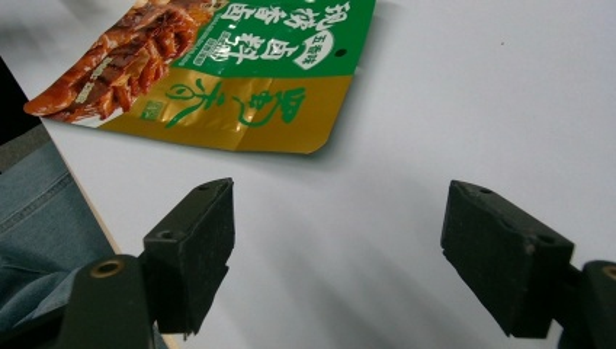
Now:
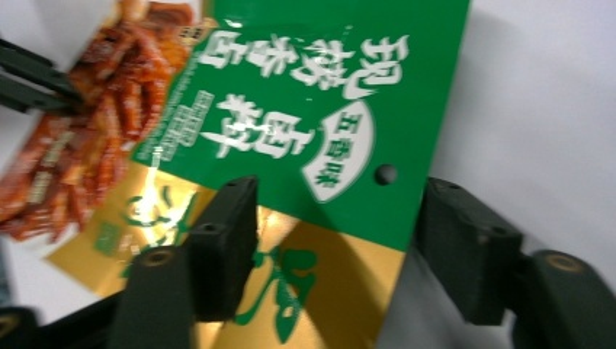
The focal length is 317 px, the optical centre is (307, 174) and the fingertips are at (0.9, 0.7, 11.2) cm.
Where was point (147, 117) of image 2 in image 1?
[182, 46]
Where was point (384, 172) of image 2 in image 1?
[340, 52]
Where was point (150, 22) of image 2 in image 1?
[176, 3]
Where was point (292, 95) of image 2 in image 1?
[284, 32]
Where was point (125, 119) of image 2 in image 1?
[165, 49]
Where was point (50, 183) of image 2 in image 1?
[92, 89]
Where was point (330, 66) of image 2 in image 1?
[306, 19]
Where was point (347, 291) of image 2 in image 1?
[323, 96]
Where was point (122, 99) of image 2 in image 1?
[162, 40]
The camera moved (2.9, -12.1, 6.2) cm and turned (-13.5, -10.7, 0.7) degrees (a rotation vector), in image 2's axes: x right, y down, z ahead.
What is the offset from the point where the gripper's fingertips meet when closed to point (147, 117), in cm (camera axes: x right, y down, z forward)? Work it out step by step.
Match in image 1: (182, 46)
Lens distortion: small
Without the rotation = (182, 46) rotated by (13.5, 10.7, -0.7) degrees = (233, -39)
Shift in y = -39 - 117 = -156 px
Pixels from centre = -39 - 174 = -213 px
Depth = (focal length * move down - pixels from centre * move ahead) / shift = (317 * (-12.1) - (-213) * 6.2) / (-156) = (-3835.7 - (-1320.6)) / (-156) = -2515.1 / (-156) = 16.1 cm
Right of the camera = (x - centre x) * depth / focal length = (147 - 307) * 16.1 / 317 = -8.1 cm
Down from the camera = (y - centre y) * depth / focal length = (117 - 174) * 16.1 / 317 = -2.9 cm
Offset = (right, down, depth) - fingertips = (-8.1, -2.9, 16.1) - (0.9, 0.7, 11.2) = (-9.0, -3.6, 4.9) cm
Would the fingertips close on that exact spot? no
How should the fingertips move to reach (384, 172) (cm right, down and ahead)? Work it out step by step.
Match in image 1: (340, 52)
Lens distortion: small
Without the rotation = (340, 52) rotated by (13.5, 10.7, -0.7) degrees = (409, -53)
Shift in y = -53 - 172 = -225 px
Pixels from centre = -53 - 174 = -227 px
Depth = (focal length * move down - pixels from centre * move ahead) / shift = (317 * (-12.1) - (-227) * 6.2) / (-225) = (-3835.7 - (-1407.4)) / (-225) = -2428.3 / (-225) = 10.8 cm
Right of the camera = (x - centre x) * depth / focal length = (384 - 307) * 10.8 / 317 = 2.6 cm
Down from the camera = (y - centre y) * depth / focal length = (172 - 174) * 10.8 / 317 = -0.1 cm
Offset = (right, down, depth) - fingertips = (2.6, -0.1, 10.8) - (0.9, 0.7, 11.2) = (1.7, -0.8, -0.4) cm
Would the fingertips close on that exact spot? yes
